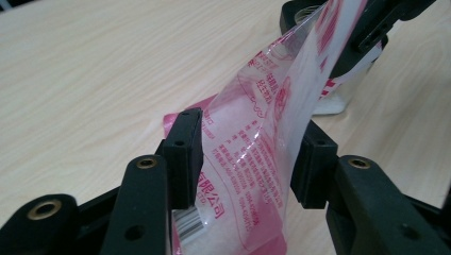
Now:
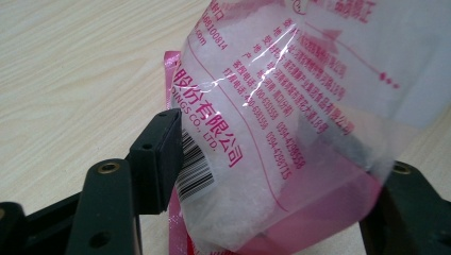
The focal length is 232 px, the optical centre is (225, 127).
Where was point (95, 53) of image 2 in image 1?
[108, 114]
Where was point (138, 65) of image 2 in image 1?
[143, 124]
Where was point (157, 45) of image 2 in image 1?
[158, 107]
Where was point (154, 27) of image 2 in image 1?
[155, 89]
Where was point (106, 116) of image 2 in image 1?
[120, 171]
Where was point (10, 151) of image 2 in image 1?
hidden
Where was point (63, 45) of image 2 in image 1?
[82, 107]
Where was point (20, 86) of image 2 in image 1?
[51, 146]
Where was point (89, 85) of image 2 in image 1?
[105, 143]
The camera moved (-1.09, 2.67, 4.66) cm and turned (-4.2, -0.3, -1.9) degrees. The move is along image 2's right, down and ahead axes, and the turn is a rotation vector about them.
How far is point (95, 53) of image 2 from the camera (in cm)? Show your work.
Same point in image 1: (108, 114)
Lens distortion: small
Without the rotation = (108, 114) rotated by (4.2, 0.3, 1.9) degrees = (109, 93)
Shift in y = 93 - 53 = 40 px
Pixels from centre = 93 - 127 = -34 px
Depth = (focal length · move down - pixels from centre · move ahead) / shift = (232 · 2.67 - (-34) · 4.66) / 40 = (619.44 - (-158.44)) / 40 = 777.88 / 40 = 19.4 cm
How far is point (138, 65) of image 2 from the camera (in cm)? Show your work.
Same point in image 1: (143, 124)
Lens distortion: small
Without the rotation = (143, 124) rotated by (4.2, 0.3, 1.9) degrees = (144, 104)
Shift in y = 104 - 65 = 39 px
Pixels from centre = 104 - 127 = -23 px
Depth = (focal length · move down - pixels from centre · move ahead) / shift = (232 · 2.67 - (-23) · 4.66) / 39 = (619.44 - (-107.18)) / 39 = 726.62 / 39 = 18.6 cm
